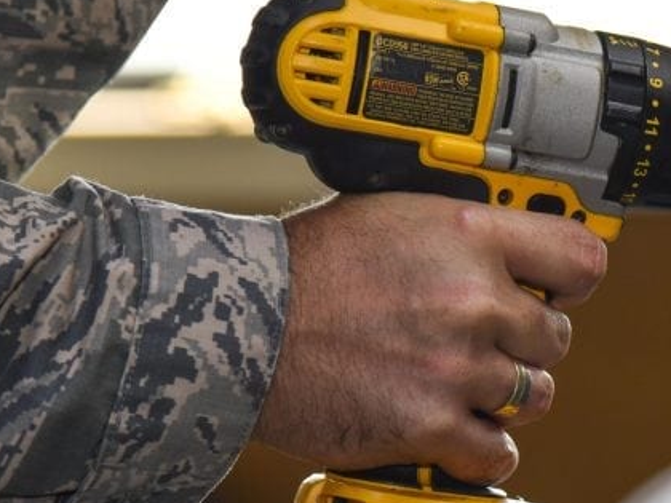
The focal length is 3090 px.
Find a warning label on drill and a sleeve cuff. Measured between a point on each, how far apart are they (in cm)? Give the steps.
Warning label on drill: at (422, 83), depth ≈ 106.6 cm
Sleeve cuff: at (182, 372), depth ≈ 102.9 cm
Difference in the image plane ≈ 12.6 cm
Depth difference = 106.6 − 102.9 = 3.7 cm
Total distance = √(difference in the image plane² + depth difference²) = √(12.6² + 3.7²) = 13.1 cm
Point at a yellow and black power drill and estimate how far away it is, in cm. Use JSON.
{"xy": [548, 157], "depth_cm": 109.0}
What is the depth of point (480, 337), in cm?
106.1
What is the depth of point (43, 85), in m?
1.221
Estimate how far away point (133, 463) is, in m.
1.038
